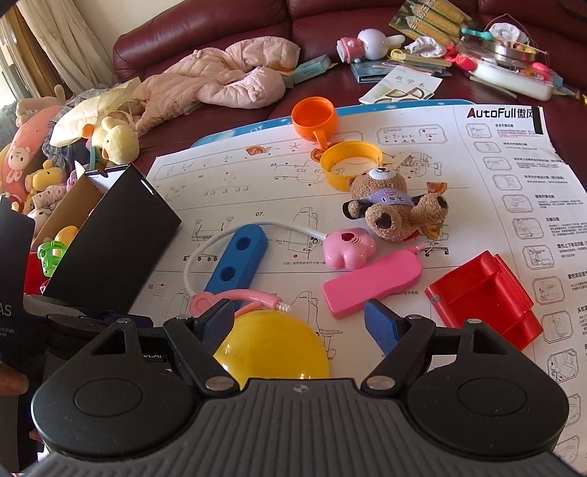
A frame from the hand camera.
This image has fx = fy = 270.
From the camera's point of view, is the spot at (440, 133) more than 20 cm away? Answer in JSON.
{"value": true}
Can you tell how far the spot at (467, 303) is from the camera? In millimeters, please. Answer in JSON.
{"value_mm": 200}
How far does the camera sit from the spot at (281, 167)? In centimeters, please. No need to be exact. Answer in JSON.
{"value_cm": 39}
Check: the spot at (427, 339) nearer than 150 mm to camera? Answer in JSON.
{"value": true}
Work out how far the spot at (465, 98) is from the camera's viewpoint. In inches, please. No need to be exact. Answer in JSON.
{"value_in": 19}
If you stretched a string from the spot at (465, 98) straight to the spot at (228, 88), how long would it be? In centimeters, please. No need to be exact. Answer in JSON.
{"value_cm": 61}
